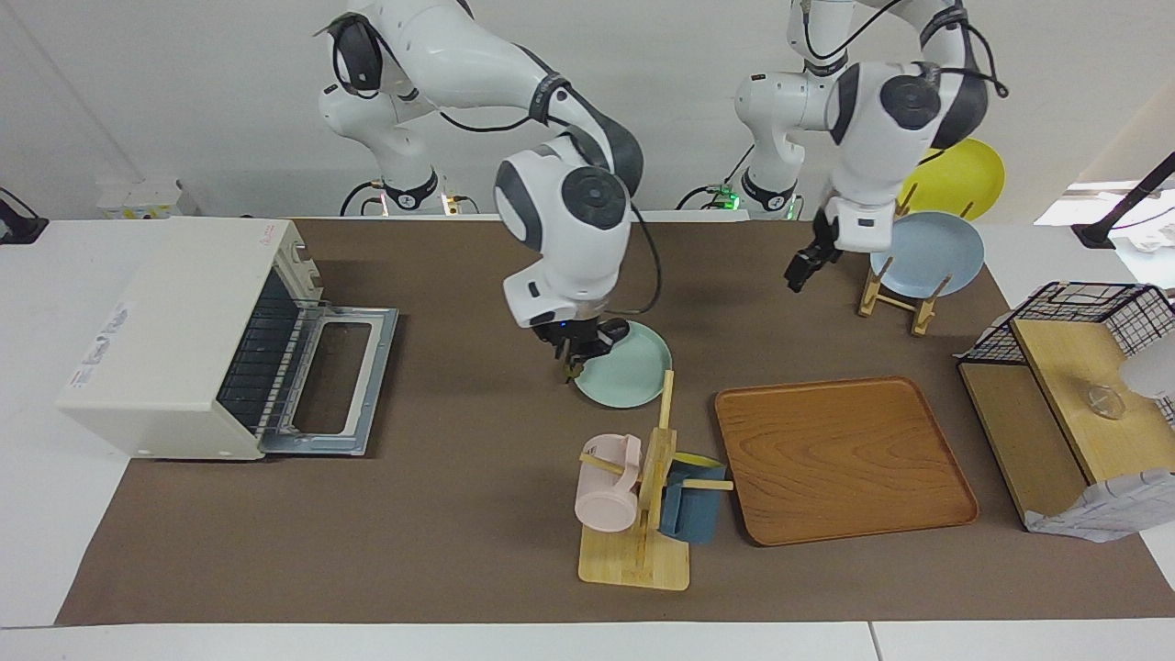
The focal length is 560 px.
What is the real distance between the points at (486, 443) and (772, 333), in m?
0.567
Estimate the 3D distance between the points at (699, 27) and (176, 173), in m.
1.700
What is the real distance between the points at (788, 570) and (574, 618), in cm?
32.1
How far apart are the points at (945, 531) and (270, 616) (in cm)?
99.4
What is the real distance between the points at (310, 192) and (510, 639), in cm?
168.6
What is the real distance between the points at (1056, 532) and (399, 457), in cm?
102.5
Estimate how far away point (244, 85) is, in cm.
160.5
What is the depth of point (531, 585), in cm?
81.1
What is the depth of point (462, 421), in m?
0.961
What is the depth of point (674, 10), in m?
1.485
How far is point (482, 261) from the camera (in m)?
1.172
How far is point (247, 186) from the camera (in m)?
1.883
